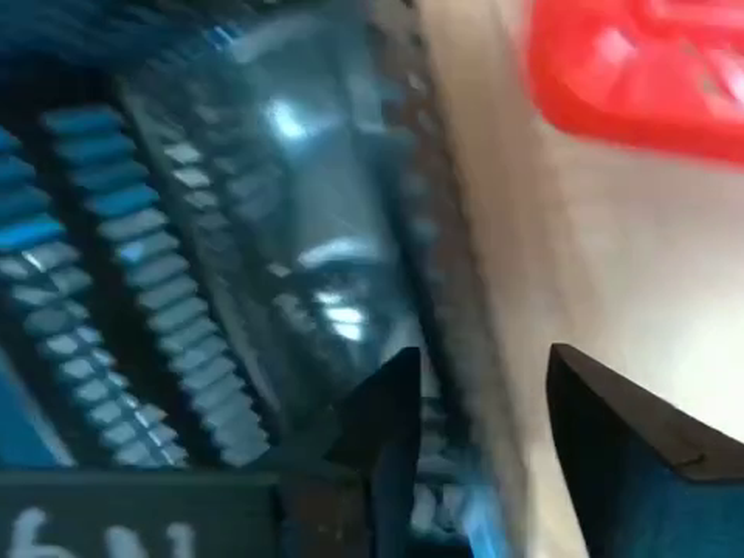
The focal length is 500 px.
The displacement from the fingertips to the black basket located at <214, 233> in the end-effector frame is 7.4 centimeters to the left, 1.9 centimeters up and 4.3 centimeters forward.
